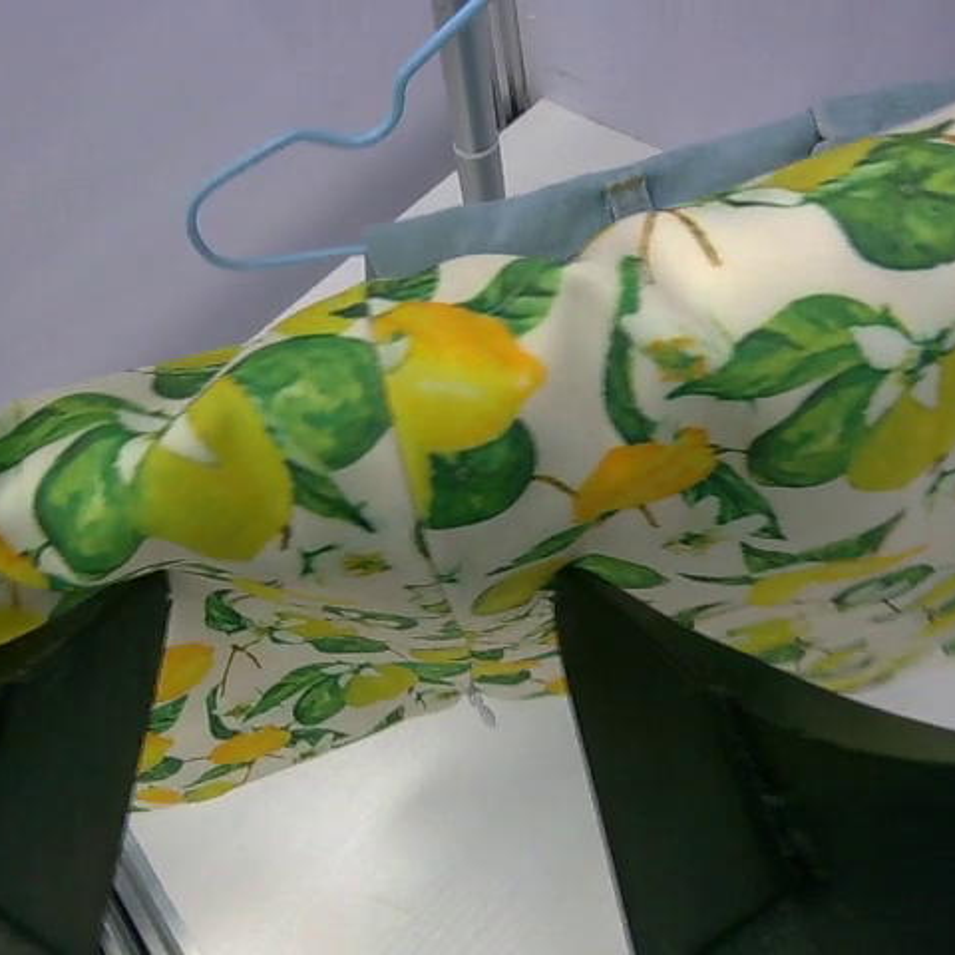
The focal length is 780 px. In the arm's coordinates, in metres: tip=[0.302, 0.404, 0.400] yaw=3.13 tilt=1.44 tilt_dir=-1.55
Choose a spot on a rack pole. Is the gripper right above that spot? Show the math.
Rack pole: pixel (468, 60)
Going straight down, the gripper lands at: (358, 587)
Gap right in the image ≈ 0.032 m
Gap up in the image ≈ 0.283 m
Image right, in the arm's axes = (cos(yaw), sin(yaw)) = (cos(3.13), sin(3.13)) = (-1.000, 0.012)
Image up, in the arm's axes = (-sin(yaw), cos(yaw)) = (-0.012, -1.000)
Move = gap right × image right + gap up × image up = 0.032 × (-1.000, 0.012) + 0.283 × (-0.012, -1.000) = (-0.035, -0.283) m
Goal = tip + move = (0.302, 0.404) + (-0.035, -0.283) = (0.267, 0.121) m
Length of the move = √((-0.035)² + (-0.283)²) = 0.285 m
Lined up (within 0.02 m)? 0.285 ≥ 0.02, so no
